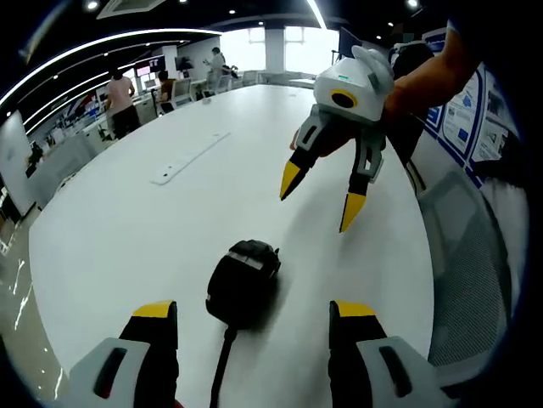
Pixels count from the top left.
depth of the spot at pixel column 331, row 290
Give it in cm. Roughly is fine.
Maybe 20 centimetres.
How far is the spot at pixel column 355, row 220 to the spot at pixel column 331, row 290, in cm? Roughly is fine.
That's roughly 14 centimetres.
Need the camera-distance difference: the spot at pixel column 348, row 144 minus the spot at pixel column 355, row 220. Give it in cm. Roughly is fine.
About 22 centimetres.
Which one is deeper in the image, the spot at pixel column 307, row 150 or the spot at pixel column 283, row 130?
The spot at pixel column 283, row 130 is the more distant one.
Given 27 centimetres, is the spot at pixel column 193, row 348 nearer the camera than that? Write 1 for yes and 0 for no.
1
